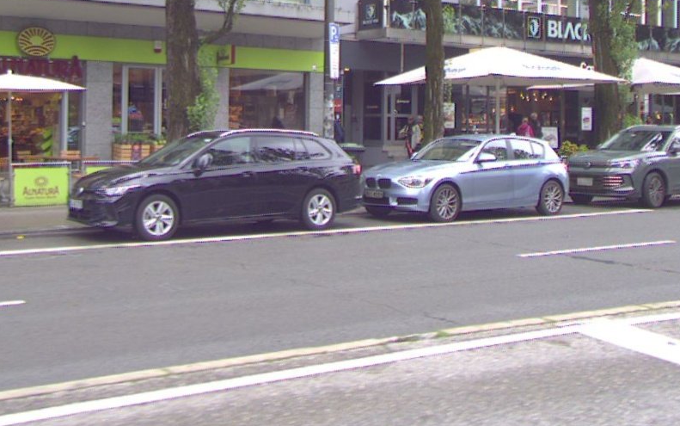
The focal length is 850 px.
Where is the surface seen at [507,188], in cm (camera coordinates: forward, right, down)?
(1544, 285, -45)

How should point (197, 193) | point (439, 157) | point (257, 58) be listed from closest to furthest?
point (197, 193), point (439, 157), point (257, 58)

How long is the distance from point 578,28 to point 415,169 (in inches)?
767

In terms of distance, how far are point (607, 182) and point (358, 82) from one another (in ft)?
44.0

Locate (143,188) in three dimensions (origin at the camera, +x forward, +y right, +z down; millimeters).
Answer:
(11171, -2642, -298)

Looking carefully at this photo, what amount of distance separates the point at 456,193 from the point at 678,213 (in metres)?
4.00

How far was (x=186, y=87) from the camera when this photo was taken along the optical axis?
1732 centimetres

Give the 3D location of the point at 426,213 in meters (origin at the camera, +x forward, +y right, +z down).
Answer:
(14.52, 1.38, -0.01)

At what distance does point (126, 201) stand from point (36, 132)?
49.6ft

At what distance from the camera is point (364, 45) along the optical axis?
1074 inches

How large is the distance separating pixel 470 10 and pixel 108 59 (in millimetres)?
12455

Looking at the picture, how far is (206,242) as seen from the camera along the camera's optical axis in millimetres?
10730

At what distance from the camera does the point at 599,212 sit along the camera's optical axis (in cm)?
1551

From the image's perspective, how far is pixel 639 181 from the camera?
17922 mm

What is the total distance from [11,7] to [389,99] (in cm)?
1360

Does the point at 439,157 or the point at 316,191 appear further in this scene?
the point at 439,157

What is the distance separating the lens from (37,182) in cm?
1470

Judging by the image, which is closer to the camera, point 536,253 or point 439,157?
point 536,253

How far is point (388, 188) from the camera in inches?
564

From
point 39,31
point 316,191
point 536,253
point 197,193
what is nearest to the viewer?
point 536,253

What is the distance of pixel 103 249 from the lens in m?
9.97

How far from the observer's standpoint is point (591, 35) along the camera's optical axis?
2577cm

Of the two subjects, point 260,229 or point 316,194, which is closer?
point 260,229
